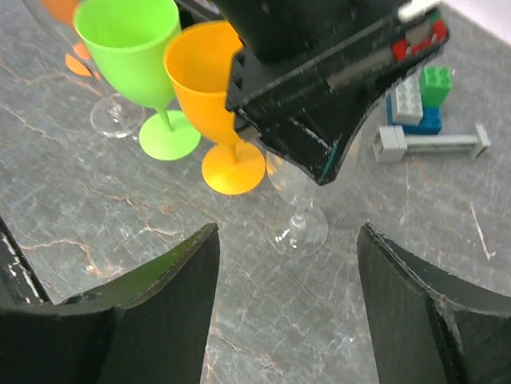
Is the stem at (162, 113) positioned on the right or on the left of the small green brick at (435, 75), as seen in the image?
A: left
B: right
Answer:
A
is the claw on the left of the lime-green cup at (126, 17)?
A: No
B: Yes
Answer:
A
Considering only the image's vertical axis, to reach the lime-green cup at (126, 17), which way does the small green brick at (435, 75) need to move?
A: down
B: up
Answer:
B
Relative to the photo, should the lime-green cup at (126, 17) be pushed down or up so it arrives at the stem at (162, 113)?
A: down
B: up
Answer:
A
